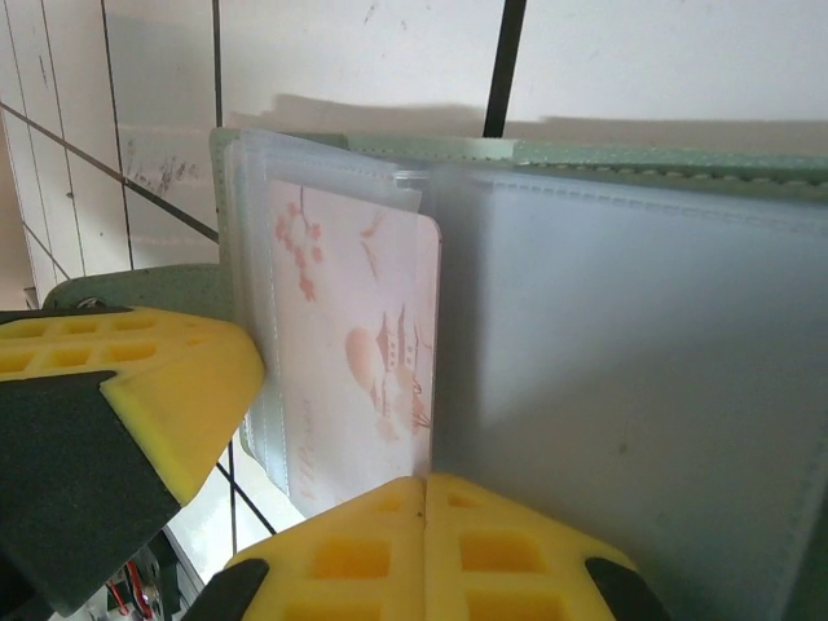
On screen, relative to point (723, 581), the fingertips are higher.
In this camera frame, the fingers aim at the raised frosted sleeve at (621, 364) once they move up.
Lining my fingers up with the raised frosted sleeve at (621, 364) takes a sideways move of 0.026m right.
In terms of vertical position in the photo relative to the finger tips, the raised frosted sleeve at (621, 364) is further up.
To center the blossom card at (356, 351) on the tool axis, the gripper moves 0.014m left and 0.021m up.
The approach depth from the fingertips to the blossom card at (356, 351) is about 0.020m.
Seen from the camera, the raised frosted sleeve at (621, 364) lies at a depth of 0.069m.
